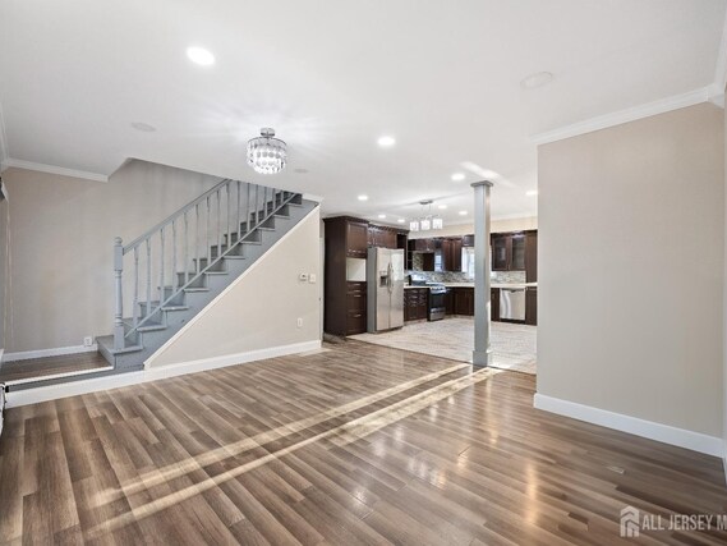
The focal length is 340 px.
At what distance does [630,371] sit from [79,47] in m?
4.23

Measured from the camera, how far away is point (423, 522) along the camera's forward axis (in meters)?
1.64

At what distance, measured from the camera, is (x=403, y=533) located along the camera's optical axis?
61.5 inches

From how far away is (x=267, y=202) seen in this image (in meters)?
5.46

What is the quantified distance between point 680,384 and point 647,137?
70.8 inches

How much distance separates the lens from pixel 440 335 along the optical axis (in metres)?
6.75

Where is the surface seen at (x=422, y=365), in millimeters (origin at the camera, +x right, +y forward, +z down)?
(772, 4568, 1229)

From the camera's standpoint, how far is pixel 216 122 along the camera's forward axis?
108 inches

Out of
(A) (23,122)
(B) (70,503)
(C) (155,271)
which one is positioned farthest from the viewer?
(C) (155,271)

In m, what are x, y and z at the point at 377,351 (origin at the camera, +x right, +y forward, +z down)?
(0.21, 5.41, 1.24)

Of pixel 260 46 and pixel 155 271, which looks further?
pixel 155 271

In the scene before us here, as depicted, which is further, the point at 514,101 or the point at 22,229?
the point at 22,229

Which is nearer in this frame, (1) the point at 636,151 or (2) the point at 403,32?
(2) the point at 403,32

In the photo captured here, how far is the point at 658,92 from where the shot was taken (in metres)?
2.43

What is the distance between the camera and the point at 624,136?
8.99 ft

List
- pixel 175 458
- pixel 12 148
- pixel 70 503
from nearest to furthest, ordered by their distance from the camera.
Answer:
pixel 70 503, pixel 175 458, pixel 12 148

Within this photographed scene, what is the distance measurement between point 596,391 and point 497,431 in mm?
911

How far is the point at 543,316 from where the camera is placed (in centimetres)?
314

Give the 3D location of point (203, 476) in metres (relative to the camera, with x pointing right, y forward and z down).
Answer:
(-0.95, 1.96, 1.21)

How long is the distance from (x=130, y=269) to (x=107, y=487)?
325cm

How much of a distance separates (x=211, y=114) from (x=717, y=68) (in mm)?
3360

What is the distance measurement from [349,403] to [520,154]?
3.05 metres

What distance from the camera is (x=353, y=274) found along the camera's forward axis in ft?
22.7
